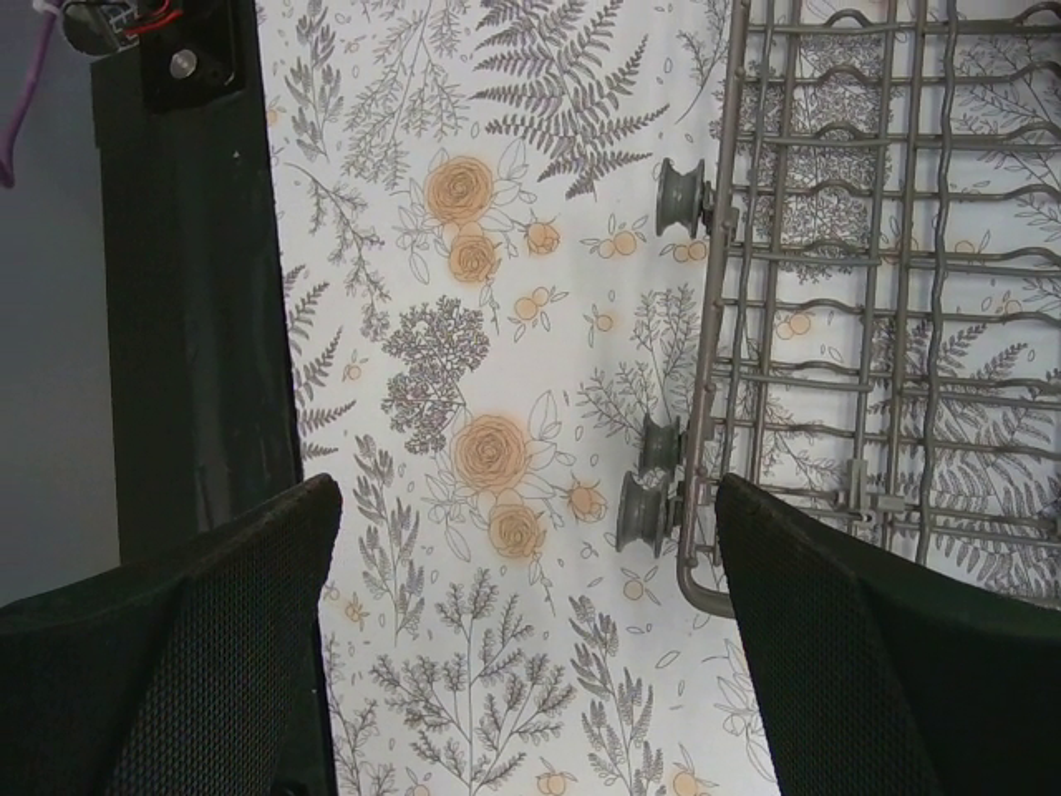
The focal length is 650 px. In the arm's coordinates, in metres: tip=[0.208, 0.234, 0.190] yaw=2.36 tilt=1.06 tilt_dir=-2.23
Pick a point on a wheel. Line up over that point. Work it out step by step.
Wheel: at (642, 504)
Spot straight below the gripper: (607, 505)
Gap right in the image ≈ 0.021 m
Gap up in the image ≈ -0.001 m
Image right, in the arm's axes = (cos(yaw), sin(yaw)) = (cos(2.36), sin(2.36)) = (-0.710, 0.704)
Image up, in the arm's axes = (-sin(yaw), cos(yaw)) = (-0.704, -0.710)
Move = gap right * image right + gap up * image up = 0.021 * (-0.710, 0.704) + (-0.001) * (-0.704, -0.710) = (-0.014, 0.015) m
Target = tip + move = (0.208, 0.234) + (-0.014, 0.015) = (0.194, 0.249) m
Length of the move = sqrt((-0.014)^2 + 0.015^2) = 0.021 m
Lined up already (within 0.02 m)? 0.021 >= 0.02, so no
